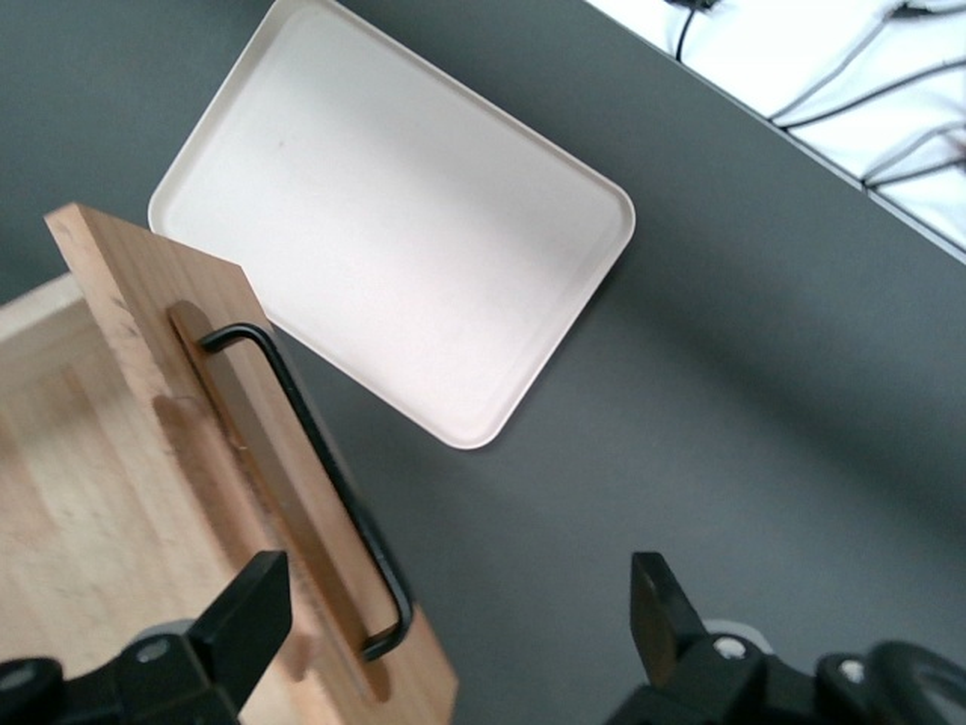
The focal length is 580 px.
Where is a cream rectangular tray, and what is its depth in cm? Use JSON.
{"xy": [400, 228], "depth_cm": 52.6}
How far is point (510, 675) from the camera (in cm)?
53.0
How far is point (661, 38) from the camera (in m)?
0.51
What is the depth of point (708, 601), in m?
0.52
